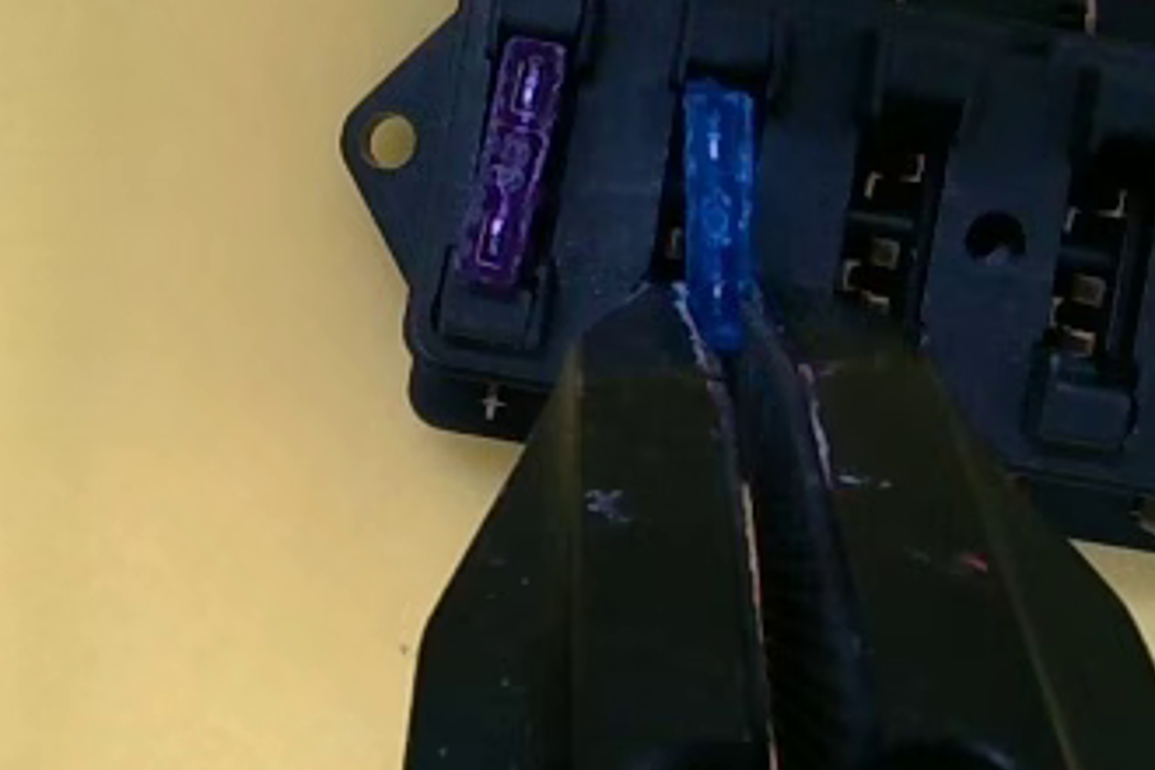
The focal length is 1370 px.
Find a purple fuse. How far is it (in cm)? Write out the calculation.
Location: (516, 169)
Edge pixels: (490, 284), (538, 41)
Size in the image = √((538 − 490)² + (284 − 41)²) = 248 px
True size ≈ 1.9 cm
Distance = focal length × true size / size in the image = 1370 × 1.9 / 248 = 10.5 cm
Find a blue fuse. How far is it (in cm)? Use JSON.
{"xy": [719, 215], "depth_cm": 10.5}
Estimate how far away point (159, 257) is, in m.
0.13
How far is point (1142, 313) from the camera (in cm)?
10.8
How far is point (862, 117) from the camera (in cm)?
10.8
